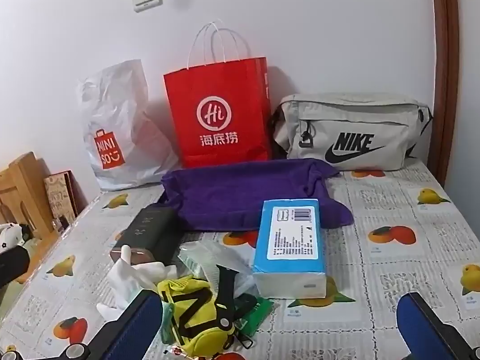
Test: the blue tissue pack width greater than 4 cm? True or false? True.
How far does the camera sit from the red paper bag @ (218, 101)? 59.4 cm from the camera.
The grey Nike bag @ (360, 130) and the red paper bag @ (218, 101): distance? They're about 33.3 cm apart.
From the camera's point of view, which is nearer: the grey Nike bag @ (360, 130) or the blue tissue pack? It looks like the blue tissue pack is nearer.
